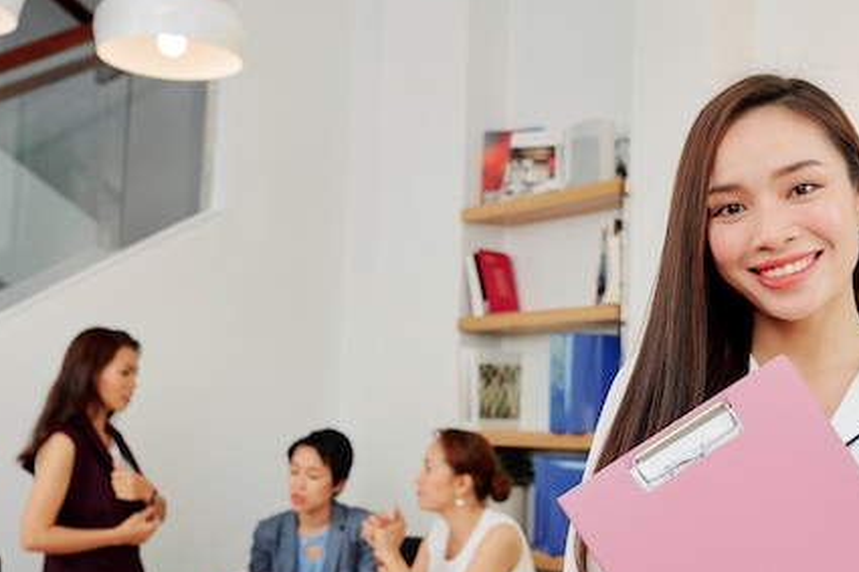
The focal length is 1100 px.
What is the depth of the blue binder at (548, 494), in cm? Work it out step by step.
Opposite edges: (559, 455), (556, 556)
True span: about 37.0 cm
Apparent span = sqrt((559 - 556)^2 + (556 - 455)^2) = 101 px
Depth = focal length * true span / apparent span = 1100 * 37.0 / 101 = 403.0 cm
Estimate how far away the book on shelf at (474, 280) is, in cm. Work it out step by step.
Opposite edges: (470, 253), (479, 316)
True span: about 26.3 cm
Apparent span = sqrt((479 - 470)^2 + (316 - 253)^2) = 64 px
Depth = focal length * true span / apparent span = 1100 * 26.3 / 64 = 452.0 cm
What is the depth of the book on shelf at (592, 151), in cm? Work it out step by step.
Opposite edges: (589, 120), (589, 182)
True span: about 23.1 cm
Apparent span = 182 - 120 = 62 px
Depth = focal length * true span / apparent span = 1100 * 23.1 / 62 = 409.8 cm
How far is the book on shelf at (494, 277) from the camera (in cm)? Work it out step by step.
Opposite edges: (491, 249), (503, 313)
True span: about 26.4 cm
Apparent span = sqrt((503 - 491)^2 + (313 - 249)^2) = 65 px
Depth = focal length * true span / apparent span = 1100 * 26.4 / 65 = 446.8 cm
